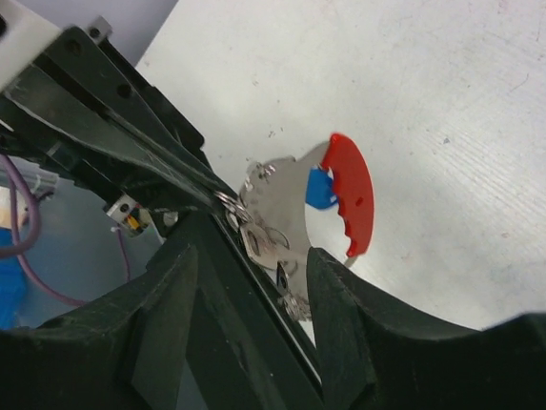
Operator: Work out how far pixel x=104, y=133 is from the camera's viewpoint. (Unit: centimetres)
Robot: Looks like 18.4 cm.
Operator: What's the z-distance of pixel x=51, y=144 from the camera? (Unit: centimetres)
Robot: I'd say 19.8 cm.
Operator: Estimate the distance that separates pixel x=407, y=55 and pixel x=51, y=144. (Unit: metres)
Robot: approx 0.333 m
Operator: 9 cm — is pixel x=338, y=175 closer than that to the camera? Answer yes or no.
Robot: No.
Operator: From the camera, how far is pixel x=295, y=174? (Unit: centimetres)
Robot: Looks like 19.1 cm.
